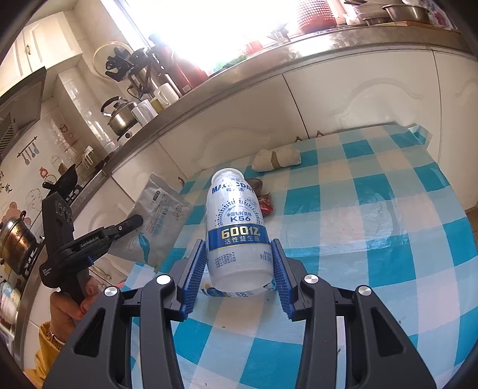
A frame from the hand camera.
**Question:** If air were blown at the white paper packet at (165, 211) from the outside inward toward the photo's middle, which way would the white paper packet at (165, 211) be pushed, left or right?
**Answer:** Right.

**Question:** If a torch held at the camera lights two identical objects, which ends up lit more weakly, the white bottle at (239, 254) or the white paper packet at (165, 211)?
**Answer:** The white paper packet.

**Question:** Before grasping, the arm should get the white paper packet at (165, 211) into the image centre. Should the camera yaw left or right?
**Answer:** Left.

